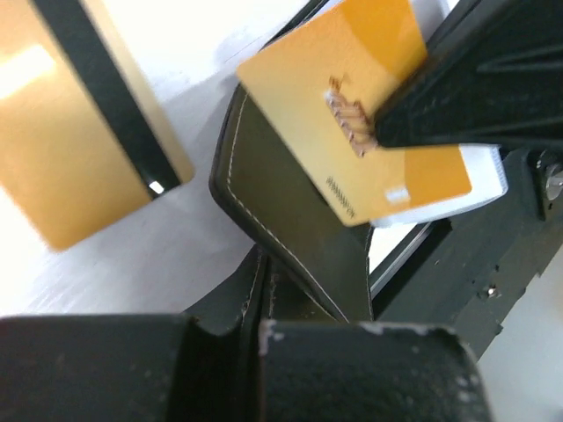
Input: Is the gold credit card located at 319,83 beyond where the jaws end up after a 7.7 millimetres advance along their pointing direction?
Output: yep
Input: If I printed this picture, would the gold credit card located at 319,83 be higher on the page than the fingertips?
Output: yep
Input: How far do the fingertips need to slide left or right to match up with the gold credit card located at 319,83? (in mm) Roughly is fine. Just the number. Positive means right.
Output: 17
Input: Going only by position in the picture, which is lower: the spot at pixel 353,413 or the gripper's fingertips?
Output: the spot at pixel 353,413
